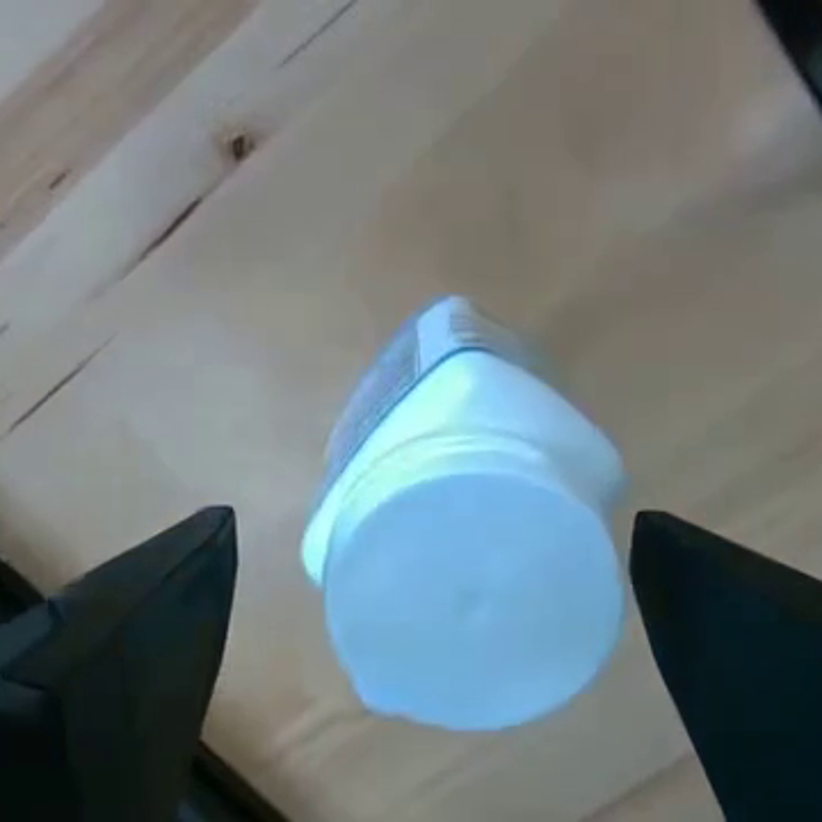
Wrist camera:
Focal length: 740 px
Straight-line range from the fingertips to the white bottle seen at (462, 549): 0.023 m.
